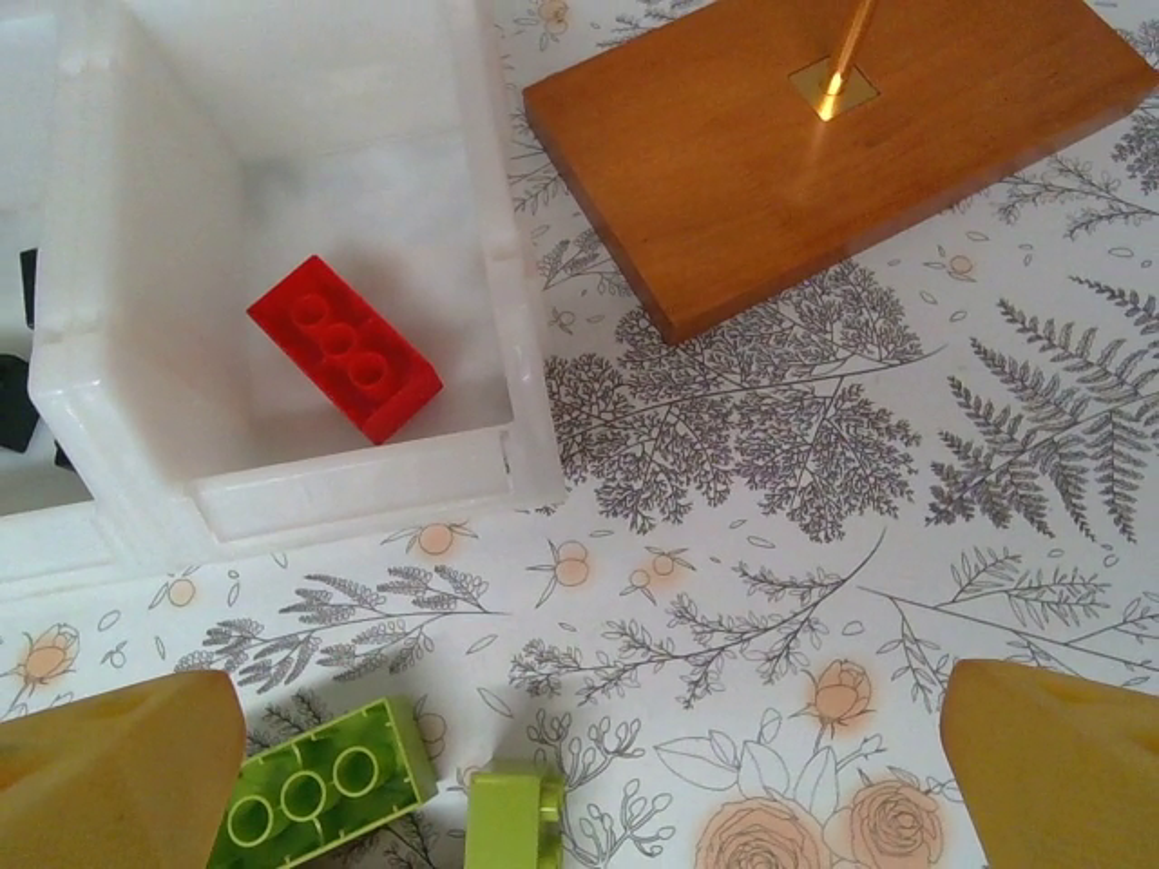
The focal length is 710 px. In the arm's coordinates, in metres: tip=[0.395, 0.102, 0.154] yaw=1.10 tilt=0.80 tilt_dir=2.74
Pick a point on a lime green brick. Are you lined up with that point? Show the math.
Lime green brick: pixel (517, 801)
Where the gripper would land if it went straight down: (624, 701)
Offset right in the image ≈ -0.029 m
Offset up in the image ≈ -0.025 m
Image right, in the arm's axes = (cos(yaw), sin(yaw)) = (cos(1.10), sin(1.10)) = (0.454, 0.891)
Image up, in the arm's axes = (-sin(yaw), cos(yaw)) = (-0.891, 0.454)
Move = offset right × image right + offset up × image up = -0.029 × (0.454, 0.891) + (-0.025) × (-0.891, 0.454) = (0.009, -0.037) m
Target = tip + move = (0.395, 0.102) + (0.009, -0.037) = (0.404, 0.065) m
Distance to move = √(0.009² + (-0.037)²) = 0.038 m
Lined up (within 0.02 m)? 0.038 ≥ 0.02, so no
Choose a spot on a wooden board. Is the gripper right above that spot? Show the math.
Wooden board: pixel (718, 190)
Where the gripper would land if it went straight down: (624, 701)
Offset right in the image ≈ 0.042 m
Offset up in the image ≈ 0.174 m
Image right, in the arm's axes = (cos(yaw), sin(yaw)) = (cos(1.10), sin(1.10)) = (0.454, 0.891)
Image up, in the arm's axes = (-sin(yaw), cos(yaw)) = (-0.891, 0.454)
Move = offset right × image right + offset up × image up = 0.042 × (0.454, 0.891) + 0.174 × (-0.891, 0.454) = (-0.136, 0.116) m
Target = tip + move = (0.395, 0.102) + (-0.136, 0.116) = (0.259, 0.218) m
Distance to move = √((-0.136)² + 0.116²) = 0.179 m
Lined up (within 0.02 m)? 0.179 ≥ 0.02, so no
